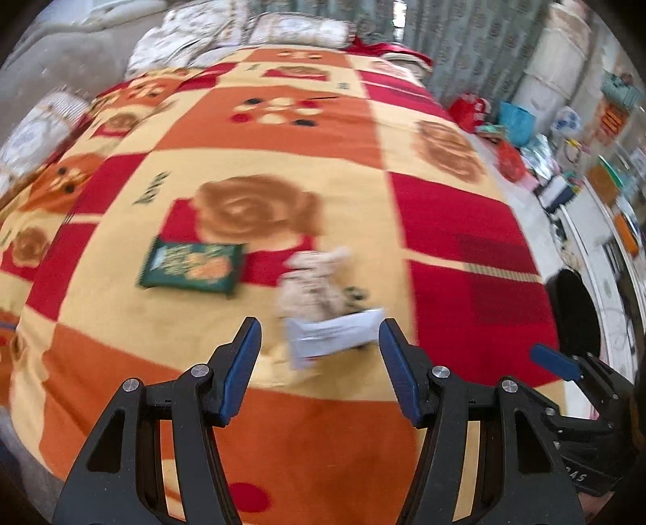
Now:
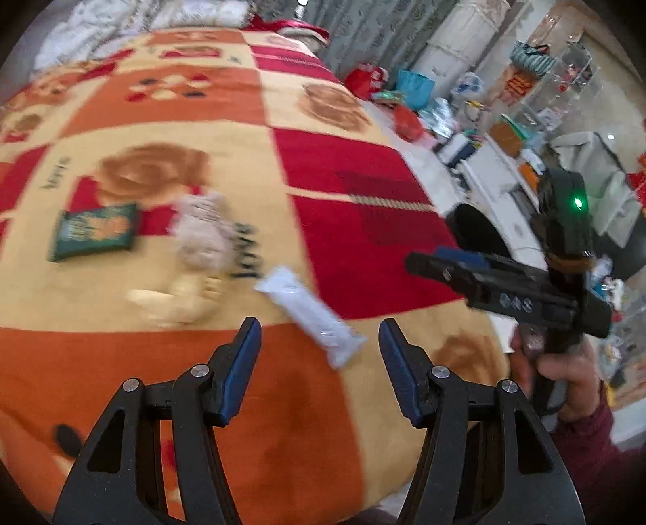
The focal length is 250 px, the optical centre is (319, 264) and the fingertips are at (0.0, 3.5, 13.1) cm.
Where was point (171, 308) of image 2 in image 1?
[271, 370]
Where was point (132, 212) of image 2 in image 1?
[234, 254]
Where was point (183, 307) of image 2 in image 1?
[283, 371]
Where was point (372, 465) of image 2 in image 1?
out of view
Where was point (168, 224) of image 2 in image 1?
[274, 275]
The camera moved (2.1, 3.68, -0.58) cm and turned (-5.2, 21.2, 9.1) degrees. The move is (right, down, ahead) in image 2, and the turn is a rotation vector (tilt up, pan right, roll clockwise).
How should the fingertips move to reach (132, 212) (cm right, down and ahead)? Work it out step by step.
In image 1: (234, 254)
Lens distortion: too large to triangulate
Estimated depth ≈ 16.0 cm
Right of the camera ≈ -15.5 cm
Down from the camera ≈ -4.3 cm
From the fingertips = (right, down, depth) - fingertips = (-15.5, -4.3, 16.0) - (0.0, 3.5, 13.1) = (-15.5, -7.8, 2.9) cm
If I closed now, would that point be between the fingertips? no
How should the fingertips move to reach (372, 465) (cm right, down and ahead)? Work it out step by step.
In image 1: out of view, so can't triangulate
Estimated depth ≈ 14.2 cm
Right of the camera ≈ 4.1 cm
Down from the camera ≈ 15.4 cm
From the fingertips = (right, down, depth) - fingertips = (4.1, 15.4, 14.2) - (0.0, 3.5, 13.1) = (4.1, 11.9, 1.1) cm
If I closed now, would that point be between the fingertips? no
